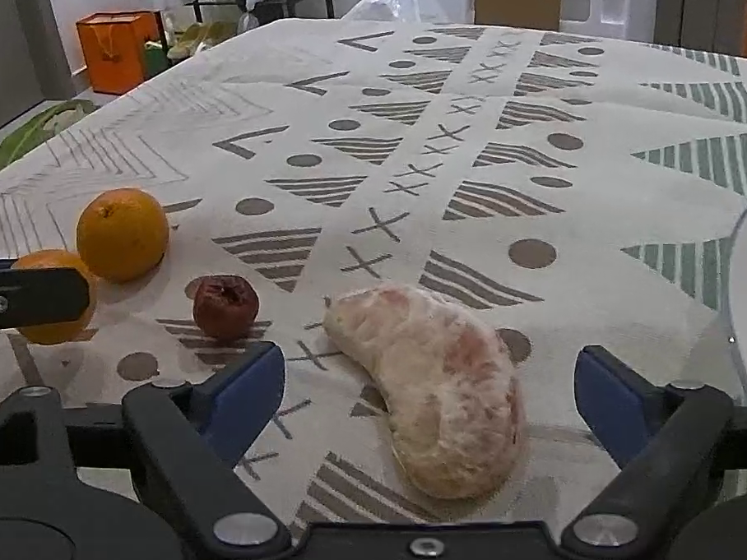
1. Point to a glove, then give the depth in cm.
I don't see the glove anywhere in the frame.
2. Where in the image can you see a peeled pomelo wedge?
435,391
